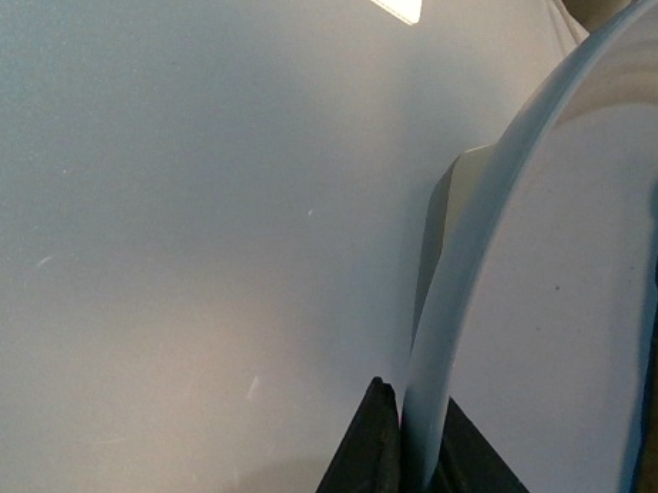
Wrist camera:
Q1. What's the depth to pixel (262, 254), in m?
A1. 0.378 metres

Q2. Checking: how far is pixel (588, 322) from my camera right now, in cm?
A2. 13.4 centimetres

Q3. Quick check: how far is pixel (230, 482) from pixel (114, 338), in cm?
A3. 11.2 centimetres

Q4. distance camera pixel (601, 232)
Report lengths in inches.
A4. 5.3 inches

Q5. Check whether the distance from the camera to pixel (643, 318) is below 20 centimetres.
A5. yes

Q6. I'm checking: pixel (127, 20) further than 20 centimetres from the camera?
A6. yes

